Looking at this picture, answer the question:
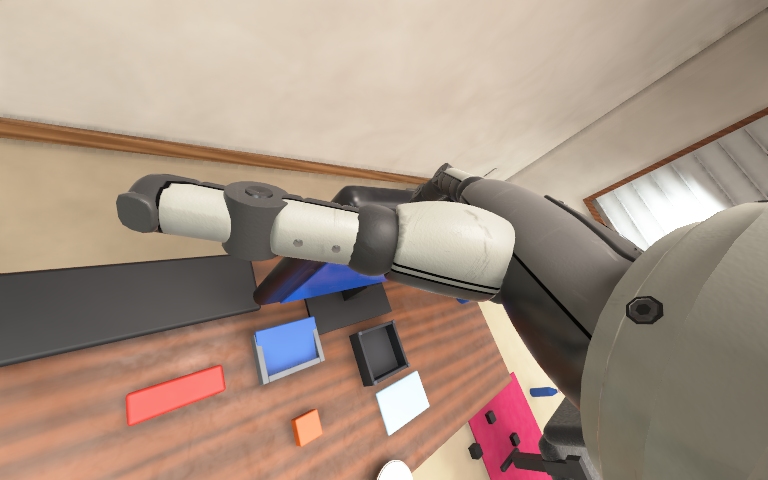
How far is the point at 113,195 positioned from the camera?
119.5 cm

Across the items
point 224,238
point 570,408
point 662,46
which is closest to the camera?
point 224,238

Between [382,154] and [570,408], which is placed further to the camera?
[382,154]

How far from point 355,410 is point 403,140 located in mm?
1752

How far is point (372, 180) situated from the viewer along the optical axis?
90.54 inches

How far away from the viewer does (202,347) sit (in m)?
0.55

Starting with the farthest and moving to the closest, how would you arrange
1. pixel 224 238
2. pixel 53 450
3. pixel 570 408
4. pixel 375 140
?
pixel 375 140 > pixel 570 408 > pixel 53 450 > pixel 224 238

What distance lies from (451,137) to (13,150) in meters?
2.29

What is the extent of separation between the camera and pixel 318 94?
1.40 m

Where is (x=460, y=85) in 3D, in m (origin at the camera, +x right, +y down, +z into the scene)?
(0.463, -0.935, 1.681)

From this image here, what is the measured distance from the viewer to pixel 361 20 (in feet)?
3.75

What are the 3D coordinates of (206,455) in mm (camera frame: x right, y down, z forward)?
(-309, 375, 483)

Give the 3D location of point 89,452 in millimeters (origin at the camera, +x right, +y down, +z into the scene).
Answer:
(-437, 315, 412)

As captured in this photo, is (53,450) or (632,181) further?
(632,181)

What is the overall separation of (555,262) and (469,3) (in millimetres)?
1613

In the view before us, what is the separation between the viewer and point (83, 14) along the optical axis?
0.85 metres

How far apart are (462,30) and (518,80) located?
0.69 meters

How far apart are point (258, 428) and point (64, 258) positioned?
1.09 meters

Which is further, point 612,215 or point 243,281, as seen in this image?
point 612,215

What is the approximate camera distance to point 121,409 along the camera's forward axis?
44.9 centimetres

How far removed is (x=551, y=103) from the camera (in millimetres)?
2211

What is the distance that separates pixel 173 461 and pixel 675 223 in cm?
346.8

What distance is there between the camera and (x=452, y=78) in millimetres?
1606
